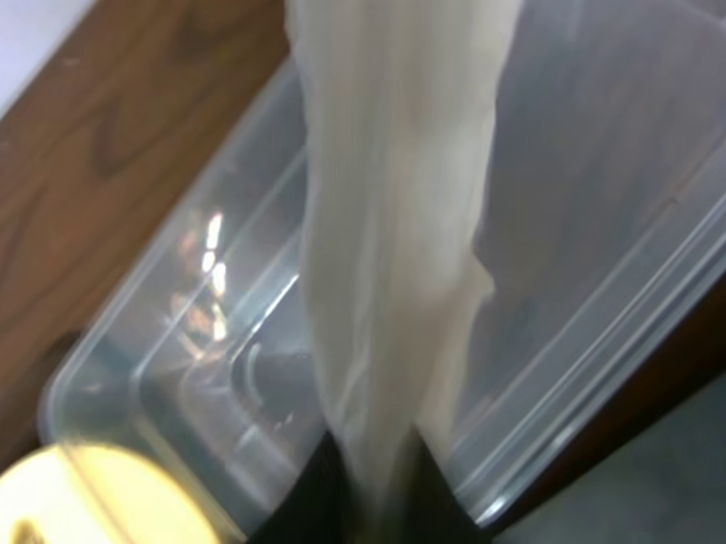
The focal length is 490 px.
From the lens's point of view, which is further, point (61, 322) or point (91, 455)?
point (61, 322)

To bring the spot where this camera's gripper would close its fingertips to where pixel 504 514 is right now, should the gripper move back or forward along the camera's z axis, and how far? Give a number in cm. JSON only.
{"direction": "forward", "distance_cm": 12.1}

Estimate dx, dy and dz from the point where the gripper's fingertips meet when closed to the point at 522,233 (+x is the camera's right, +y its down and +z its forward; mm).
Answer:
(72, -52, 127)

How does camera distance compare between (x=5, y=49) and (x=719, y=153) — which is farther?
(x=5, y=49)

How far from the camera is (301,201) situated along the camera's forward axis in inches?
10.28

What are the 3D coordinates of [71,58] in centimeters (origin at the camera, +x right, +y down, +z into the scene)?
(-19.0, -14.0, 31.8)

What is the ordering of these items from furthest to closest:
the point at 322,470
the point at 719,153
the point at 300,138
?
1. the point at 300,138
2. the point at 719,153
3. the point at 322,470

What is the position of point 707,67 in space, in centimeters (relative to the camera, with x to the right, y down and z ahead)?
(14.8, -8.8, 20.7)

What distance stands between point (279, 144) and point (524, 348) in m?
0.167

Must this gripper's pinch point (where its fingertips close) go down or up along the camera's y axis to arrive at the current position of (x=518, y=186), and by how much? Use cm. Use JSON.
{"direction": "up", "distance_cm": 7.4}

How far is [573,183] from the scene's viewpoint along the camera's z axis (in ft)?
0.717

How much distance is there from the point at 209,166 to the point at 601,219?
0.208 m

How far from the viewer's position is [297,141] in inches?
10.57

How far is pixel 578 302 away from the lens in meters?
0.212

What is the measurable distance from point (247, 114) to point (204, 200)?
5.5 cm

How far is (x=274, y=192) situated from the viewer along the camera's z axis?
269 millimetres

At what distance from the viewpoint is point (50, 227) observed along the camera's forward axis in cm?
30.8

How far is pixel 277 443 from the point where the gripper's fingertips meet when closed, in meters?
0.164

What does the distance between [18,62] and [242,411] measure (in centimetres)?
26.1

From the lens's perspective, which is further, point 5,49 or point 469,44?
point 5,49

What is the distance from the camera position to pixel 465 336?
0.737 feet

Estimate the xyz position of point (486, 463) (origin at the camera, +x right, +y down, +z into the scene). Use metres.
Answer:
(0.055, 0.085, 0.218)

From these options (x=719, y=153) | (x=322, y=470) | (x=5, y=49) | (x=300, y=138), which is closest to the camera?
(x=322, y=470)

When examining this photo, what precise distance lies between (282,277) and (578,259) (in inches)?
5.68

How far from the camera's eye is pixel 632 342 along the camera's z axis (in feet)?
0.683

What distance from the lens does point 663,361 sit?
20.5 cm

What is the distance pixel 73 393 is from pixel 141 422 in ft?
0.167
